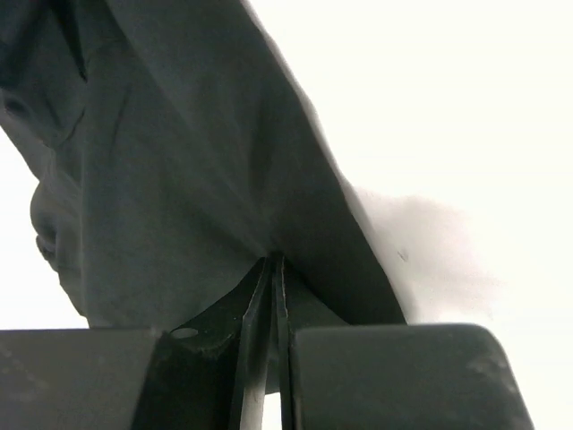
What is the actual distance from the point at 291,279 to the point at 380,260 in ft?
0.094

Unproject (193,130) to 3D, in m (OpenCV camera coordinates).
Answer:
(-0.038, -0.035, 0.141)

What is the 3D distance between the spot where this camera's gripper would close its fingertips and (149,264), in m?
0.075

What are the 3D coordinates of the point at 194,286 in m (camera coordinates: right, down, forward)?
(-0.045, 0.033, 0.169)

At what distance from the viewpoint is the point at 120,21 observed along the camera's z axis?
145 millimetres

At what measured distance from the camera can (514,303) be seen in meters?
0.085

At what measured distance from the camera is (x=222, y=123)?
0.425 ft

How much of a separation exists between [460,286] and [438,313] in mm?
14

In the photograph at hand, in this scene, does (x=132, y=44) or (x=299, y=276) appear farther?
(x=132, y=44)

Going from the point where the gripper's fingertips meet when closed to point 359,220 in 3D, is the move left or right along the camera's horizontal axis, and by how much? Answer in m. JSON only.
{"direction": "right", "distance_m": 0.027}

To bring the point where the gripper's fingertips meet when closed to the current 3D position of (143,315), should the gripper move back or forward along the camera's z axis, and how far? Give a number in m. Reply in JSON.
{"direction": "forward", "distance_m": 0.049}

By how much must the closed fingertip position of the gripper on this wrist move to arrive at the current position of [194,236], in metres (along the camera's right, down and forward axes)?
(-0.037, -0.011, 0.012)

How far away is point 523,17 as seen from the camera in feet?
0.197

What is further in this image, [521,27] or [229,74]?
[229,74]

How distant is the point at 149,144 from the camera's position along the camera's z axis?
0.163 metres

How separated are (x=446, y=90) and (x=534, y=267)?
1.71 inches

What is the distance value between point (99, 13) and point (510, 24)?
0.551 ft

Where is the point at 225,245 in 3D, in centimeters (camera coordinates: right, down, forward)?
(-2.7, 1.2, 15.4)

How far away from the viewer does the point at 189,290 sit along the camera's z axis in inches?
6.79

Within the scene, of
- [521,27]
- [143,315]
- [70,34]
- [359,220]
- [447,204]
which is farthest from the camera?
[143,315]

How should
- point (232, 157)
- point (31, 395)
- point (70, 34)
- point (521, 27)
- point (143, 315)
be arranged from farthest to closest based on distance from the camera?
point (143, 315), point (70, 34), point (232, 157), point (521, 27), point (31, 395)

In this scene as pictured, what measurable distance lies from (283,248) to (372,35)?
7.7 cm

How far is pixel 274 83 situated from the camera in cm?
11.0

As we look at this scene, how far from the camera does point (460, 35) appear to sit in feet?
0.222

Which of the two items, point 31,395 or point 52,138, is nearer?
point 31,395

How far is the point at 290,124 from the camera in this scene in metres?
0.111

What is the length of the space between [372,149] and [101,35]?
14.4cm
